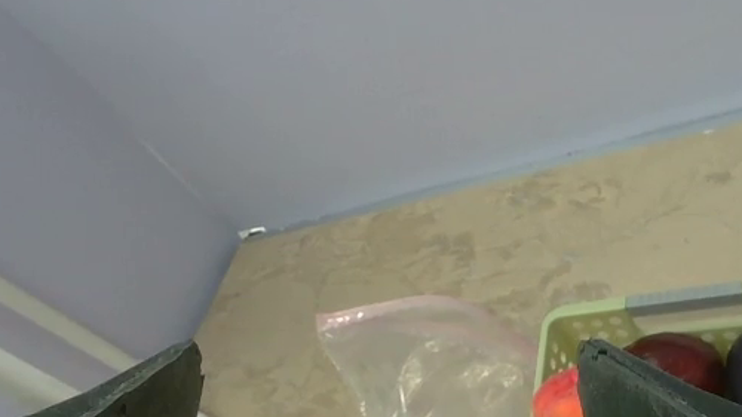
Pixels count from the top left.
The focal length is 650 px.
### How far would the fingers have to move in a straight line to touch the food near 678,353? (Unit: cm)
35.9 centimeters from the fingertips.

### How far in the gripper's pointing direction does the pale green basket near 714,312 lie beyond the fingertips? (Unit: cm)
Looks like 20.1 centimeters.

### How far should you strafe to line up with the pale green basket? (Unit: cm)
My estimate is 23.2 centimeters to the right.

